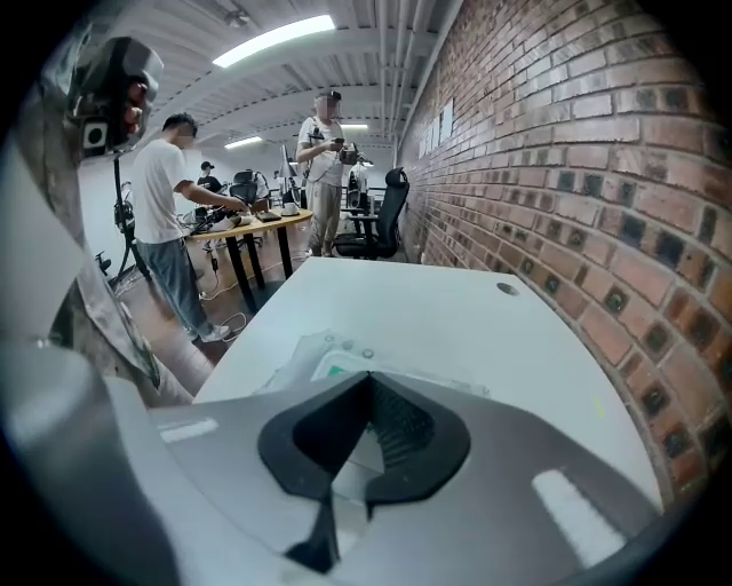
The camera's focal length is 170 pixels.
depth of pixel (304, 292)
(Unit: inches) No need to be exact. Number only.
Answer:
12
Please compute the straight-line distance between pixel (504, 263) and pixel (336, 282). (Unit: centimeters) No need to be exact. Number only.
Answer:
51
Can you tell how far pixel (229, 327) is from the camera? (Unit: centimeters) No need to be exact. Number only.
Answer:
107
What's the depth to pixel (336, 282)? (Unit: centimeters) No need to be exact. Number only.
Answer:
34
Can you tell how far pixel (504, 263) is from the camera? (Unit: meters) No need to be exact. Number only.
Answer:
0.46
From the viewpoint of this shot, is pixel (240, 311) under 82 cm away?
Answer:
no
